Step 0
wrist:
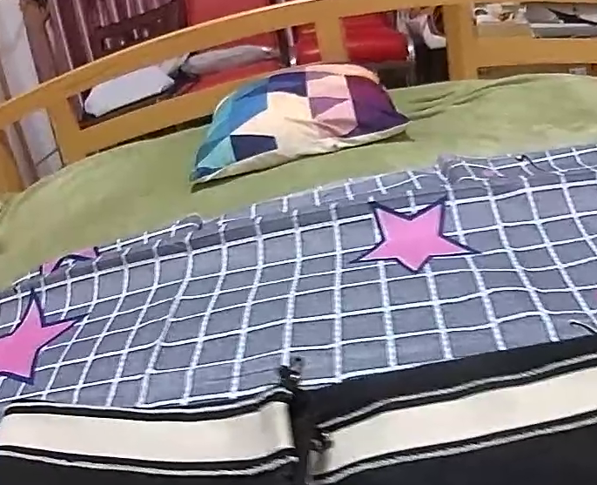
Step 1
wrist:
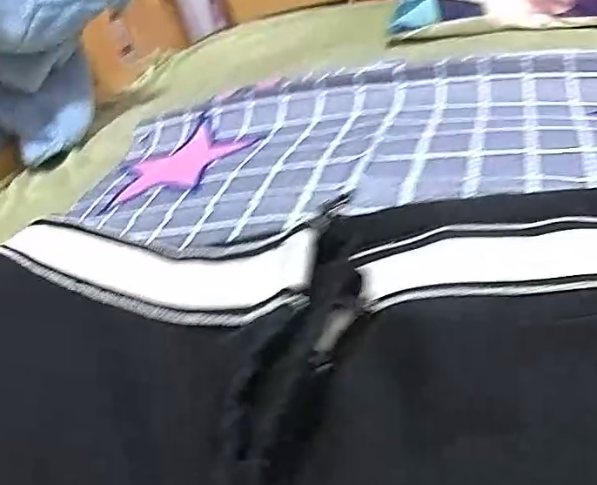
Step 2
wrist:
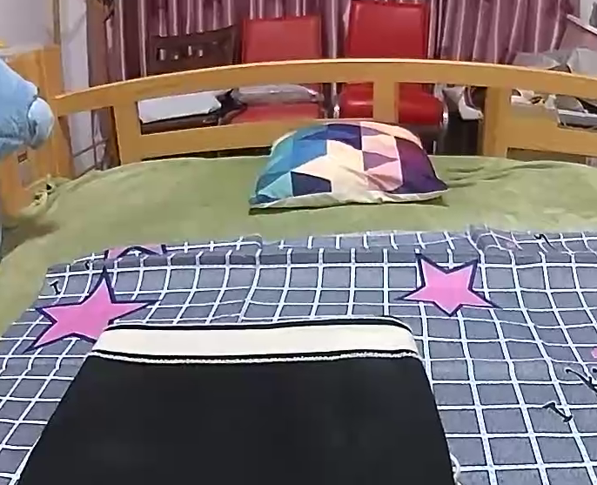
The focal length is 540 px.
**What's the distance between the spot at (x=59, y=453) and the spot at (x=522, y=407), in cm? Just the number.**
40.9

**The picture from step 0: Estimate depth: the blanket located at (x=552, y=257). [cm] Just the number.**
48.4

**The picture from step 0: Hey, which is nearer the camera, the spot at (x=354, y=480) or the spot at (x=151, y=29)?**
spot at (x=354, y=480)

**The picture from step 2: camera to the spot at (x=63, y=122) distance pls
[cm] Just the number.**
138.6

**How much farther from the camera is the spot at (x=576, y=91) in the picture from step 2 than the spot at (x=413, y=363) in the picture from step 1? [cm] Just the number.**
98.1

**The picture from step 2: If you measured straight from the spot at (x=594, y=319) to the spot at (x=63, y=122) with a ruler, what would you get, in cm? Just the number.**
136.9

